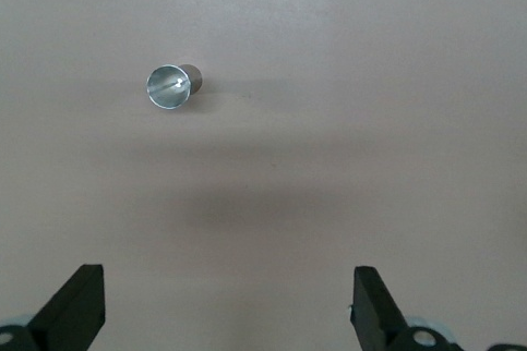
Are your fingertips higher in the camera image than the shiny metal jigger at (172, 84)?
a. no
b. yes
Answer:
a.
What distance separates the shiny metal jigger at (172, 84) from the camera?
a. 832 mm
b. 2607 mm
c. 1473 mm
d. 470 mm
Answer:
d.
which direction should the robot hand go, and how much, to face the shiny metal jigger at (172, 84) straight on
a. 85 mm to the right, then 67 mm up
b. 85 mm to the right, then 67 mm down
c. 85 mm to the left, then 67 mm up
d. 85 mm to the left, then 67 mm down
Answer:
c.
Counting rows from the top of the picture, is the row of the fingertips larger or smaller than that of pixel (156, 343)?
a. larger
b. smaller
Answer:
b.
